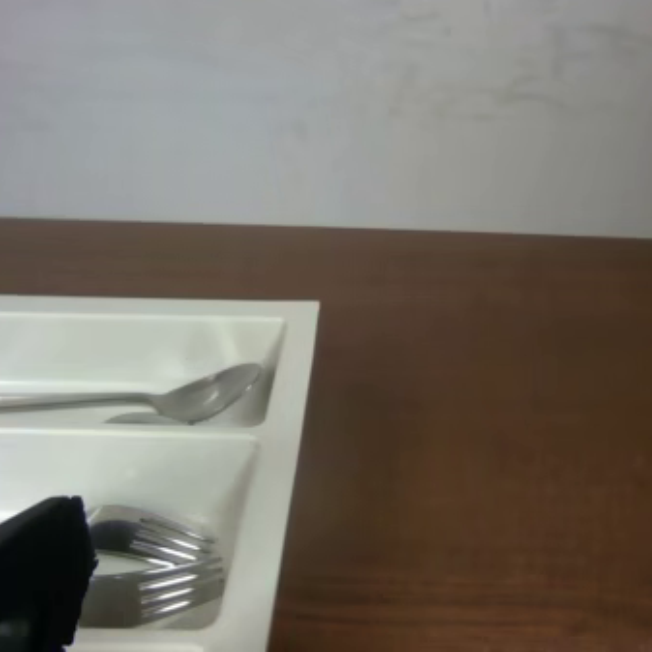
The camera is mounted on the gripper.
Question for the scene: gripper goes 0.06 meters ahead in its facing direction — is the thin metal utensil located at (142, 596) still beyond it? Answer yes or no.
yes
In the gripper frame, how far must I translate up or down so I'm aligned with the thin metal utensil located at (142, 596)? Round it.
It's 6 inches down in the gripper's frame.
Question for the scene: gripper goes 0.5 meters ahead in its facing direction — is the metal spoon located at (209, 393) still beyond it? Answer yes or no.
no
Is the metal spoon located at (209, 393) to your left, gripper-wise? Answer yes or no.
yes
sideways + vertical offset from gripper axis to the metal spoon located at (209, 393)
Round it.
The gripper should go 4 inches left and 5 inches down.
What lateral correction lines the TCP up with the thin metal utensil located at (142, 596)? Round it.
Just about 4 inches left.
